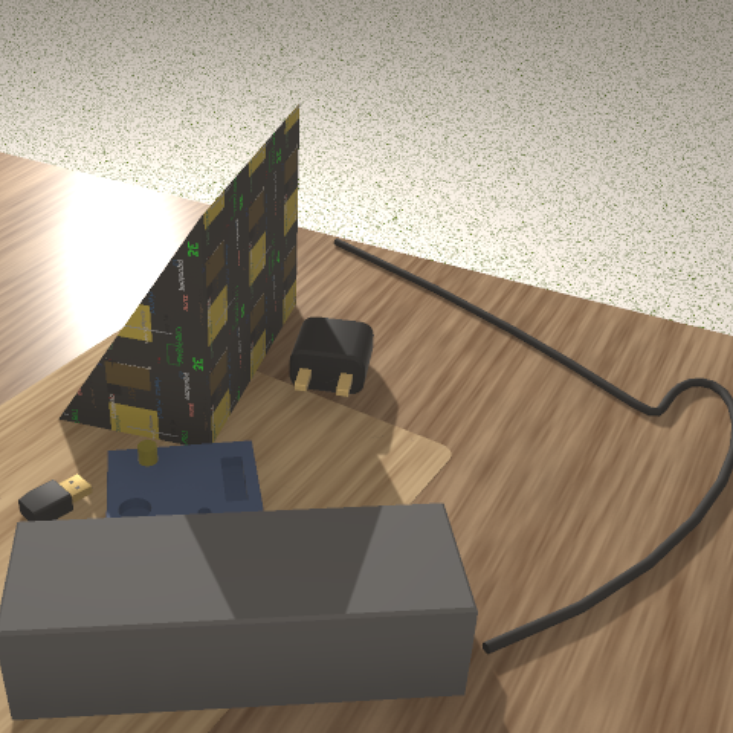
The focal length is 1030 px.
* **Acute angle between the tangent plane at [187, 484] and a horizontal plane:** 0 deg
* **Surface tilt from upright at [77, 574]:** 90 deg
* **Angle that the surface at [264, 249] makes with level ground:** 90 deg
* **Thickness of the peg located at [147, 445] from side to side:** 0.9 cm
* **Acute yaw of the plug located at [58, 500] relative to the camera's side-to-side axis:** 47 deg
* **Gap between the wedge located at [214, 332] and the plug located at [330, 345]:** 1.9 cm
